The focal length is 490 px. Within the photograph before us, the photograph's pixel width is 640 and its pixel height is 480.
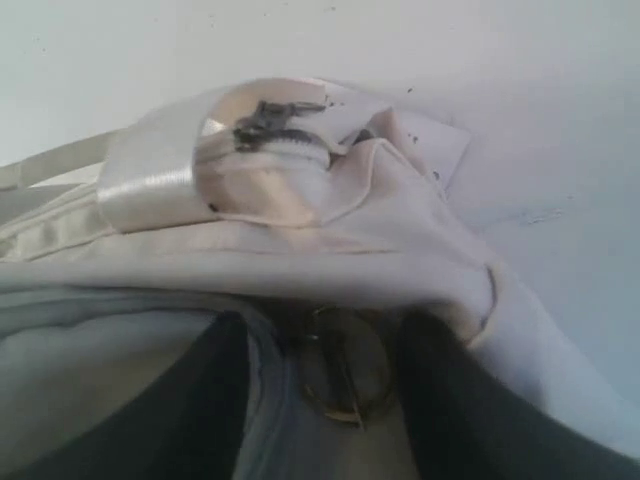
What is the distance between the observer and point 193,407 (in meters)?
0.077

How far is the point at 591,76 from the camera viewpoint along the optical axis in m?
0.207

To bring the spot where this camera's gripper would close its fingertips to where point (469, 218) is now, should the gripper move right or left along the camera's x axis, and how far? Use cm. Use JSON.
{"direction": "right", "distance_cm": 6.5}

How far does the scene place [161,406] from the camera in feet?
0.252

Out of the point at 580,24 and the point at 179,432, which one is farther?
the point at 580,24

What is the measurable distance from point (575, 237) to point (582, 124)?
0.047m

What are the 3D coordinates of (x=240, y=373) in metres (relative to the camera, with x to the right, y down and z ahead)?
(-0.017, 0.033, 0.106)

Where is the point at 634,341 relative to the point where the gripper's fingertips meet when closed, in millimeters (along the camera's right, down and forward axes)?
(114, 11, 63)

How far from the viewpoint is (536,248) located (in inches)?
8.06

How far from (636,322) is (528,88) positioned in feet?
0.345

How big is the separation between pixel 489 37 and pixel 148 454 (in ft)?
0.746

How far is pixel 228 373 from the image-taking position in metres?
0.096

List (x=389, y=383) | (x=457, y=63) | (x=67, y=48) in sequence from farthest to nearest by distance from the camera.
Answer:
(x=67, y=48) > (x=457, y=63) > (x=389, y=383)

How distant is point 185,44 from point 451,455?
0.322 meters

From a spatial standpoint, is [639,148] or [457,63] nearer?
[639,148]

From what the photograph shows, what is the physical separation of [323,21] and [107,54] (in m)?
0.191

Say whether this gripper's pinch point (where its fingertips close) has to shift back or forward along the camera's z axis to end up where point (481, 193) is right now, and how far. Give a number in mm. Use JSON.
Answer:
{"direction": "forward", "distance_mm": 100}

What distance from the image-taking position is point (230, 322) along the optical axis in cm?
10.9

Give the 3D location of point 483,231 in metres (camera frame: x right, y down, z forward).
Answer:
(0.072, 0.005, 0.216)

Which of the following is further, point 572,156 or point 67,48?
point 67,48

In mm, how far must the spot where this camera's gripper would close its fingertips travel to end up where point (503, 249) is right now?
120

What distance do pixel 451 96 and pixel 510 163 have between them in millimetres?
44

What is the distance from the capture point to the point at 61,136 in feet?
1.283

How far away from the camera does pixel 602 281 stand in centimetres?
19.1

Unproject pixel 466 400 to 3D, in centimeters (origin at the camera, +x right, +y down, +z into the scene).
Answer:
(2.3, 2.9, 7.9)

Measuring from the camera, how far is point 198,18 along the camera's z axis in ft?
1.097

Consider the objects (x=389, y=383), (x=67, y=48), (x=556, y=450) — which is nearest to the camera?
(x=556, y=450)
